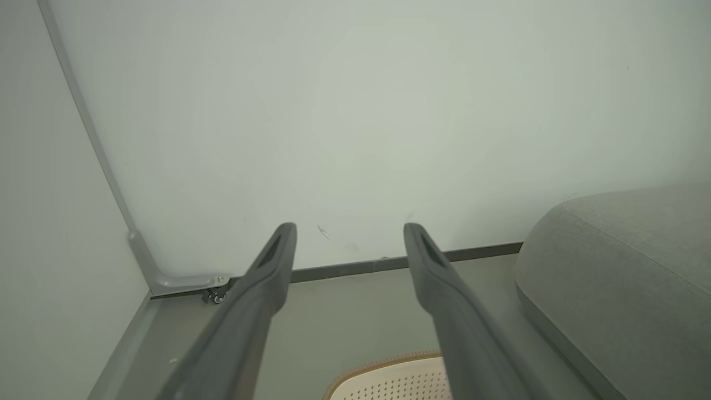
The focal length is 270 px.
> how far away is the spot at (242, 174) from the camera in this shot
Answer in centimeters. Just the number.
72
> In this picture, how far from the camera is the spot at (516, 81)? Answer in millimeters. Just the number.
710
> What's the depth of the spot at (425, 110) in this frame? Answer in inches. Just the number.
28
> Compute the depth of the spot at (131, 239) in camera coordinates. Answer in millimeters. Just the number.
686
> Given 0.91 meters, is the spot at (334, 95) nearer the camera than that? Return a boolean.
true
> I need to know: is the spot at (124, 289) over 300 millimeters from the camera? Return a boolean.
true
